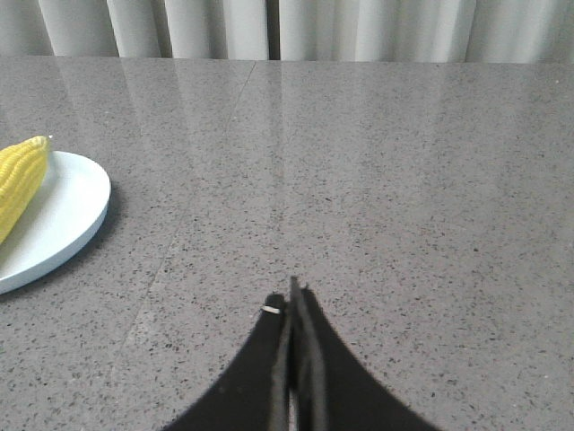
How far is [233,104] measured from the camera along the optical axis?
55.7 cm

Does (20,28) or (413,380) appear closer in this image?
(413,380)

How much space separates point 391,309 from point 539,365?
0.088 metres

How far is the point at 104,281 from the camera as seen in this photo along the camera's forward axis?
32.1 cm

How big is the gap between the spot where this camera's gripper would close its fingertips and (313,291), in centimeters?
19.3

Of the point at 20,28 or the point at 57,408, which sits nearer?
the point at 57,408

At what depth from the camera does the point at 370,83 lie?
0.599 m

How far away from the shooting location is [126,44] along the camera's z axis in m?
0.705

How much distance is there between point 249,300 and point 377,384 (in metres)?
0.235

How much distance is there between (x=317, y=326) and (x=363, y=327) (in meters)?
0.202

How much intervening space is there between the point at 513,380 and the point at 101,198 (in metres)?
0.329

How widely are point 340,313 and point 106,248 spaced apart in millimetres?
190

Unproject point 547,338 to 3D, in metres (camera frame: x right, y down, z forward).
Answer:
(0.161, 0.082, 0.273)

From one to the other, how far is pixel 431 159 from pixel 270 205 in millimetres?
175

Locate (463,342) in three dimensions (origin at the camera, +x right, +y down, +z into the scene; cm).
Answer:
(11.0, 8.4, 27.2)

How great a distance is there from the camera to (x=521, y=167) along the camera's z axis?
425mm

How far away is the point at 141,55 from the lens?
2.368 feet

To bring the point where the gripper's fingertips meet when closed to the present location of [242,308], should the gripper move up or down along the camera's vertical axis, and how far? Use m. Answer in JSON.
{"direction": "down", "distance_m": 0.037}

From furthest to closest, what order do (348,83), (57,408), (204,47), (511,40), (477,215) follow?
(204,47) → (511,40) → (348,83) → (477,215) → (57,408)

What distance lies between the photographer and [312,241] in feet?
1.140

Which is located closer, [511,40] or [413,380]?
[413,380]

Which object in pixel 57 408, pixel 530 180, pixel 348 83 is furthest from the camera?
pixel 348 83

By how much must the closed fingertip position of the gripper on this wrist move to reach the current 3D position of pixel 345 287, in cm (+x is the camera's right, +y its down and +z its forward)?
(4.0, 2.6, 19.2)

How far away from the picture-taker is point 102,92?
0.597 m

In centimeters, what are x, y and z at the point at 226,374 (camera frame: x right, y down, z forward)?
(-1.0, 2.9, 7.7)

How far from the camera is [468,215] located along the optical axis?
14.57 inches

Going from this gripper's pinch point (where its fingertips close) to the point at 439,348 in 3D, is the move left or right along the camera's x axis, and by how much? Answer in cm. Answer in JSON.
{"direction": "right", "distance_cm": 9.1}
